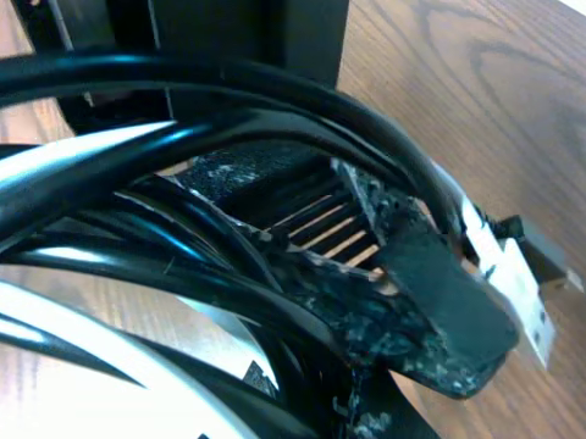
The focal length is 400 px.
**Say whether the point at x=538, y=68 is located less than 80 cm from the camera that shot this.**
Yes.

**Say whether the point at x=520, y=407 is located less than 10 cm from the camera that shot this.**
No.

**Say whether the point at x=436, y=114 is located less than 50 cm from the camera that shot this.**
Yes.

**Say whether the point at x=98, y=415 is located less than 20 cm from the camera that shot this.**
No.

